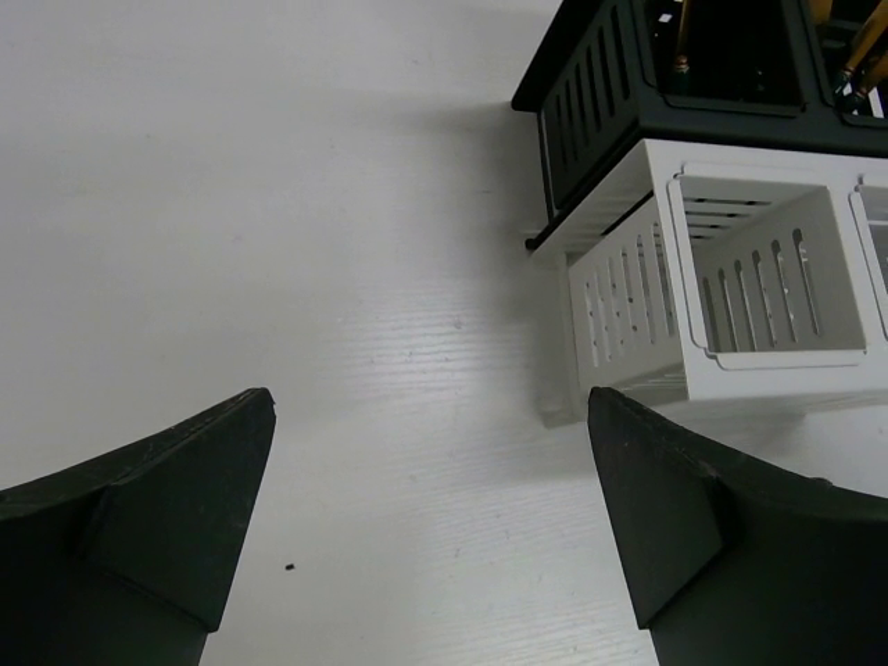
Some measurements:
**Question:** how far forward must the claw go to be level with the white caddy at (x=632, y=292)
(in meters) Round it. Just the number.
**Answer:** 0.09

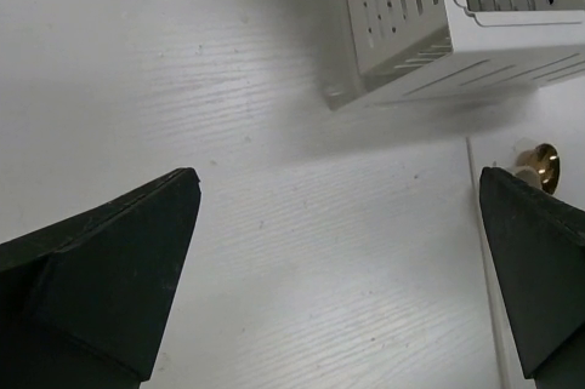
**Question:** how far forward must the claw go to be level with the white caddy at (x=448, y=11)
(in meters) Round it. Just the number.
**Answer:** 0.08

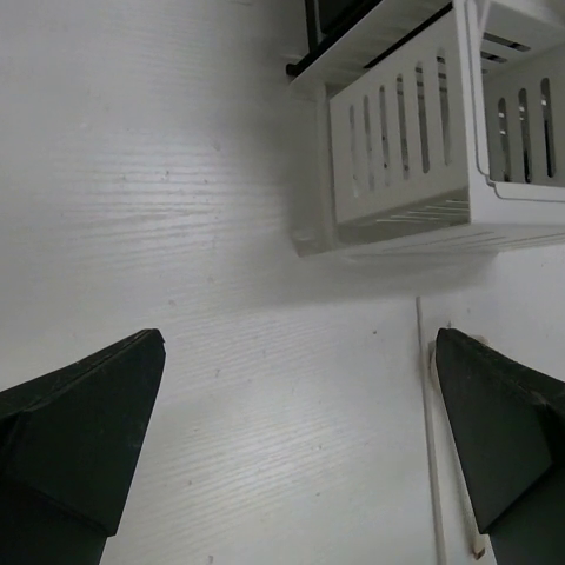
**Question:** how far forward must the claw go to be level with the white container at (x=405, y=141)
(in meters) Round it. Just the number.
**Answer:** 0.11

